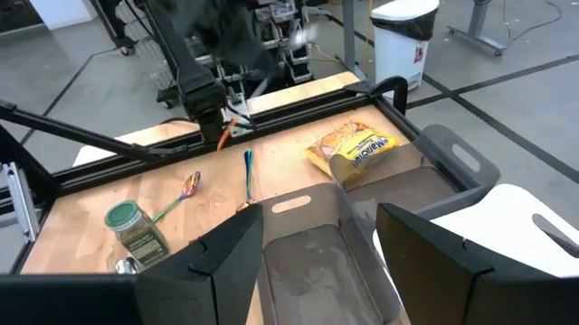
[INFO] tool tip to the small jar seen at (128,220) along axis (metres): 0.241
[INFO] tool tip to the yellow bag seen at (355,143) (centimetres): 43.6
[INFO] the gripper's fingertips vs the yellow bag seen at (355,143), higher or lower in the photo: lower
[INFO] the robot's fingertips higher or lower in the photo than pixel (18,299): higher
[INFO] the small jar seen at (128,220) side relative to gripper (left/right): left
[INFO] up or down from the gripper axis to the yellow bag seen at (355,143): down
